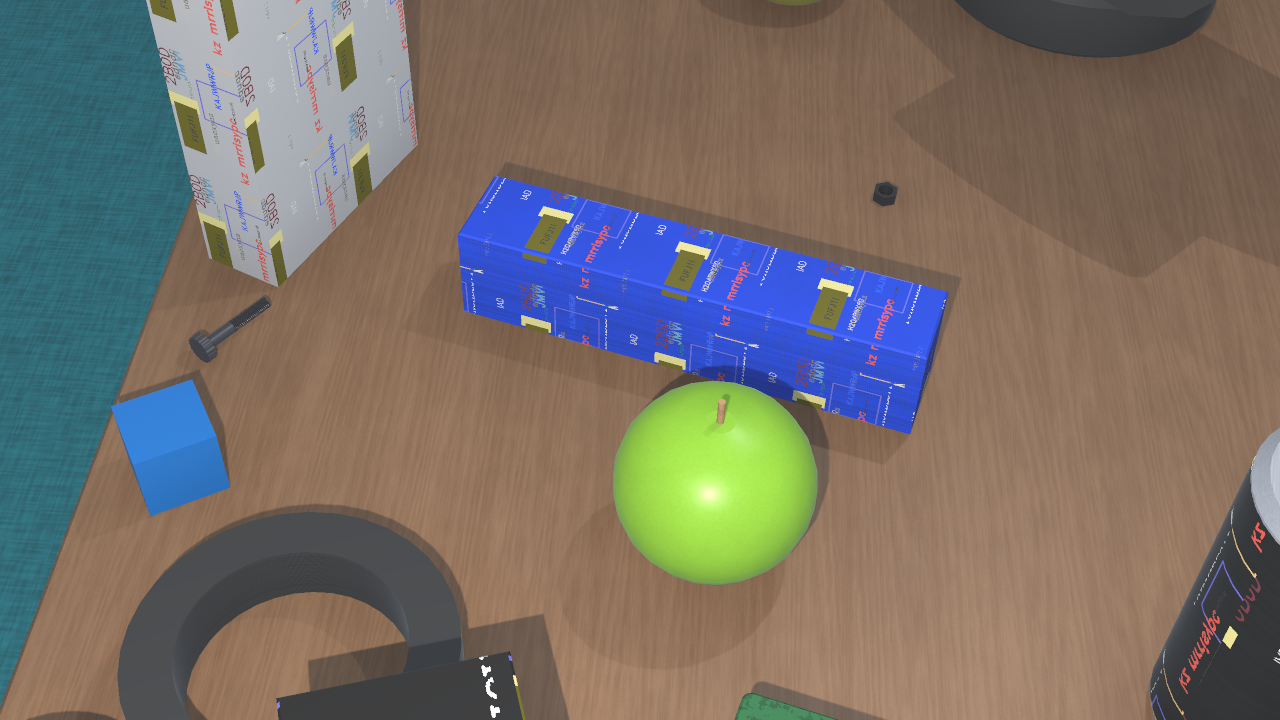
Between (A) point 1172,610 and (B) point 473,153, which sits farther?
(B) point 473,153

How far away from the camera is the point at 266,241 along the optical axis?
2.132ft

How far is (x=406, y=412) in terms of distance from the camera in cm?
62.5

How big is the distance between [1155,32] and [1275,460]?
37.1 cm

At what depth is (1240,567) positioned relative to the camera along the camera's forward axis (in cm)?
46.7

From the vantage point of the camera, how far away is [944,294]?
61.2 cm

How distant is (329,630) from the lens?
559 millimetres

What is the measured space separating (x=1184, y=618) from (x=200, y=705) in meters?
0.32

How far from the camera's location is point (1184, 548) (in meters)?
0.59

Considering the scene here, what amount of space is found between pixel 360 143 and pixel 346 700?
0.31 m

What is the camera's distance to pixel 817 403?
0.63 m

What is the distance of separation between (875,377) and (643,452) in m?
0.11

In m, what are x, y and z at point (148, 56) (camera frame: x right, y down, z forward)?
(-0.640, -0.395, 2.107)

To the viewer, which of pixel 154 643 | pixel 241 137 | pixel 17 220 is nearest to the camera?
pixel 154 643

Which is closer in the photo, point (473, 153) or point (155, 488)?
point (155, 488)

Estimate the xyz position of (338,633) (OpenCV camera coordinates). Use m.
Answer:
(-0.104, 0.094, 0.558)

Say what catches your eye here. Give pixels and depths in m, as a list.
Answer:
- bolt (209, 342): 0.634 m
- box (701, 302): 0.610 m

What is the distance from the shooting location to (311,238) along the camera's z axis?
2.223ft
